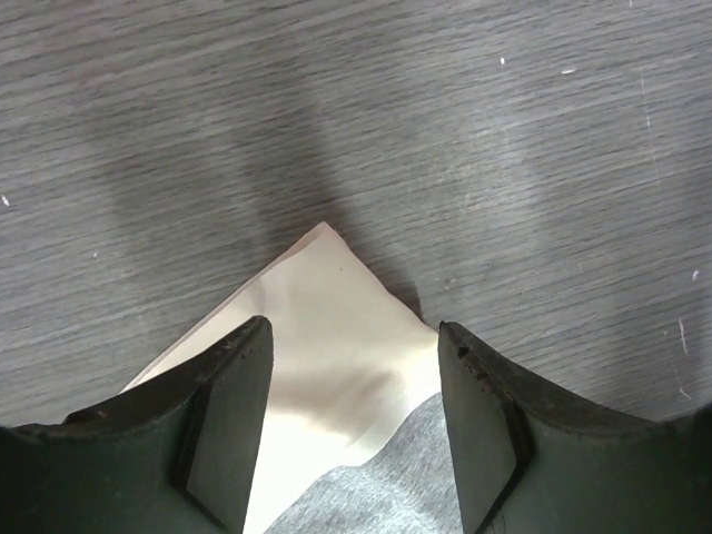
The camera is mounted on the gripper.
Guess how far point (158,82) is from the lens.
~14 centimetres
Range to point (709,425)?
~4 centimetres
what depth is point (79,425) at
~7 centimetres
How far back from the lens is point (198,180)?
~14 centimetres
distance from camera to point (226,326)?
~16 centimetres
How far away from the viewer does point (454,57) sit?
~14 centimetres
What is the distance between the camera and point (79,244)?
~15 centimetres
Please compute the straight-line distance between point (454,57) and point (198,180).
~8 centimetres
